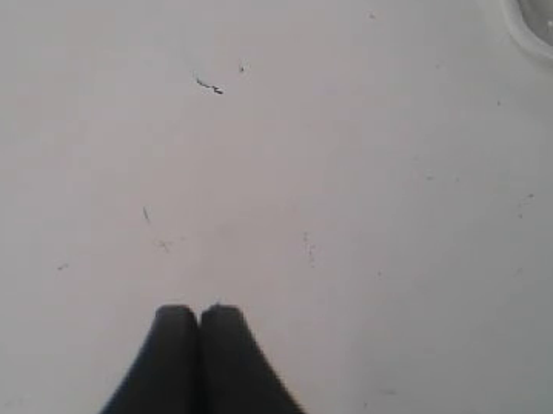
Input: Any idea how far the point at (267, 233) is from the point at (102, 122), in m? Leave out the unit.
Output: 0.085
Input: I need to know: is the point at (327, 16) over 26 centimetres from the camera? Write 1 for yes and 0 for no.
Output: 1
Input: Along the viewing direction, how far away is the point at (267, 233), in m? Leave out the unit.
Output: 0.262
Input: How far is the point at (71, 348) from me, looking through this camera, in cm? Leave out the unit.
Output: 23.2
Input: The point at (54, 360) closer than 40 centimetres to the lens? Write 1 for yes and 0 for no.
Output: 1
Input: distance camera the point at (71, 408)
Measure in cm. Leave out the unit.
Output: 22.0
